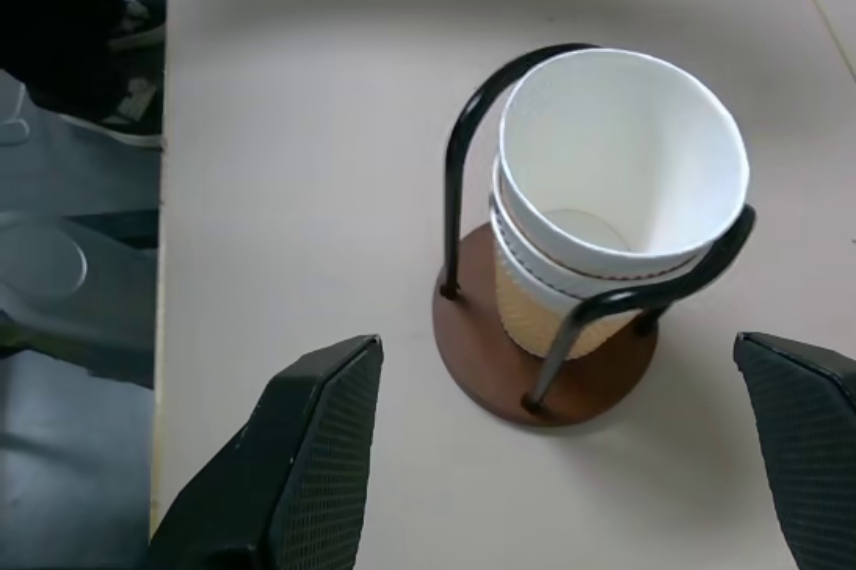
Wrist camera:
Of the two, the holder at 601,382 and the paper cup at 624,168, which is closest to the camera?
a. the holder
b. the paper cup

b

What's the grasp width for the paper cup at 624,168?
a. 3.6 centimeters
b. 7.2 centimeters

b

How much distance lies between the paper cup at 624,168 and the holder at 601,382, point to point?
a. 10.5 centimeters
b. 4.5 centimeters
c. 3.0 centimeters
d. 6.9 centimeters

a

